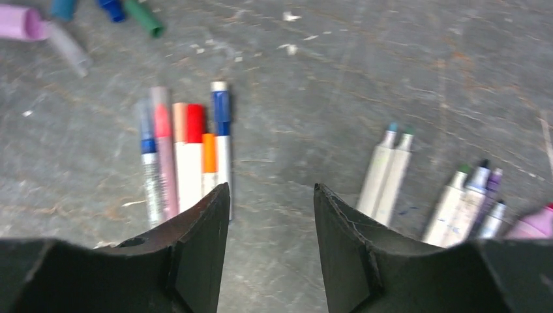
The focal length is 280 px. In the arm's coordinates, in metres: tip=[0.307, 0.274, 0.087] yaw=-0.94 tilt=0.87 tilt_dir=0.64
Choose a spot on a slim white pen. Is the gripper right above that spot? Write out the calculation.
Slim white pen: pixel (377, 172)
Going straight down, the gripper lands at: (274, 176)
Offset right in the picture: about 0.079 m
Offset up in the picture: about 0.003 m
Picture right, in the arm's axes = (cos(yaw), sin(yaw)) = (cos(-0.94), sin(-0.94)) = (0.590, -0.808)
Picture up, in the arm's axes = (-sin(yaw), cos(yaw)) = (0.808, 0.590)
Move = offset right * picture right + offset up * picture up = 0.079 * (0.590, -0.808) + 0.003 * (0.808, 0.590) = (0.049, -0.062) m
Target = tip + move = (0.307, 0.274) + (0.049, -0.062) = (0.356, 0.212) m
Distance to move = sqrt(0.049^2 + (-0.062)^2) = 0.079 m
Lined up (within 0.02 m)? 0.079 >= 0.02, so no
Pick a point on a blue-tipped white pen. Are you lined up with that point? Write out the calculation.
Blue-tipped white pen: pixel (220, 88)
Going straight down, the gripper lands at: (274, 176)
Offset right in the picture: about -0.040 m
Offset up in the picture: about 0.067 m
Picture right, in the arm's axes = (cos(yaw), sin(yaw)) = (cos(-0.94), sin(-0.94)) = (0.590, -0.808)
Picture up, in the arm's axes = (-sin(yaw), cos(yaw)) = (0.808, 0.590)
Move = offset right * picture right + offset up * picture up = -0.040 * (0.590, -0.808) + 0.067 * (0.808, 0.590) = (0.031, 0.072) m
Target = tip + move = (0.307, 0.274) + (0.031, 0.072) = (0.338, 0.346) m
Distance to move = sqrt(0.031^2 + 0.072^2) = 0.078 m
Lined up (within 0.02 m)? 0.078 >= 0.02, so no
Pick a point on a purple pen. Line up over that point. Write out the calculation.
Purple pen: pixel (494, 179)
Going straight down, the gripper lands at: (274, 176)
Offset right in the picture: about 0.170 m
Offset up in the picture: about -0.001 m
Picture right, in the arm's axes = (cos(yaw), sin(yaw)) = (cos(-0.94), sin(-0.94)) = (0.590, -0.808)
Picture up, in the arm's axes = (-sin(yaw), cos(yaw)) = (0.808, 0.590)
Move = offset right * picture right + offset up * picture up = 0.170 * (0.590, -0.808) + (-0.001) * (0.808, 0.590) = (0.099, -0.138) m
Target = tip + move = (0.307, 0.274) + (0.099, -0.138) = (0.406, 0.136) m
Distance to move = sqrt(0.099^2 + (-0.138)^2) = 0.170 m
Lined up to begin with (within 0.02 m)? 0.170 >= 0.02, so no
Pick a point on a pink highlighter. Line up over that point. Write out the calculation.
Pink highlighter: pixel (533, 227)
Going straight down, the gripper lands at: (274, 176)
Offset right in the picture: about 0.195 m
Offset up in the picture: about -0.038 m
Picture right, in the arm's axes = (cos(yaw), sin(yaw)) = (cos(-0.94), sin(-0.94)) = (0.590, -0.808)
Picture up, in the arm's axes = (-sin(yaw), cos(yaw)) = (0.808, 0.590)
Move = offset right * picture right + offset up * picture up = 0.195 * (0.590, -0.808) + (-0.038) * (0.808, 0.590) = (0.084, -0.180) m
Target = tip + move = (0.307, 0.274) + (0.084, -0.180) = (0.391, 0.094) m
Distance to move = sqrt(0.084^2 + (-0.180)^2) = 0.199 m
Lined up to begin with (within 0.02 m)? 0.199 >= 0.02, so no
